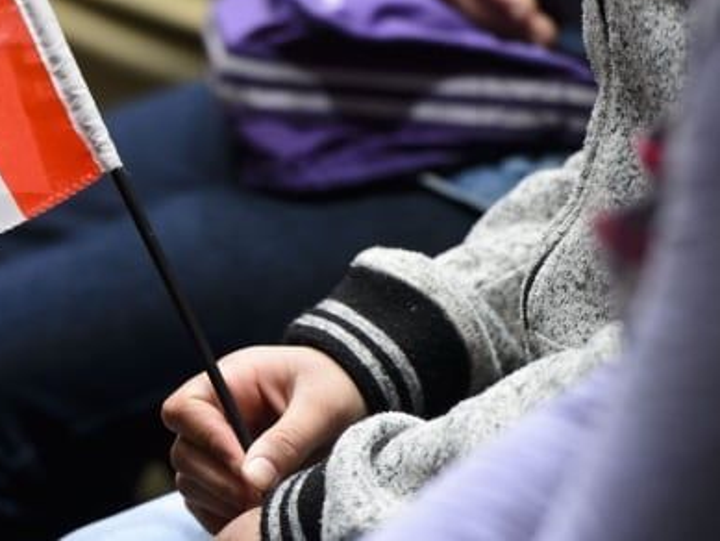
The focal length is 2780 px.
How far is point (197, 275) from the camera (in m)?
1.37
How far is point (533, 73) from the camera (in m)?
1.34
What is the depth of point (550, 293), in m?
1.00
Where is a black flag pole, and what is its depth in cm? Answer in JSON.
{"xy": [161, 267], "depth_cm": 104.8}
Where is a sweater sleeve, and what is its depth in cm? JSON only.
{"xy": [439, 306], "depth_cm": 109.2}
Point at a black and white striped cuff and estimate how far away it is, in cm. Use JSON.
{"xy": [389, 343], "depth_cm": 108.1}
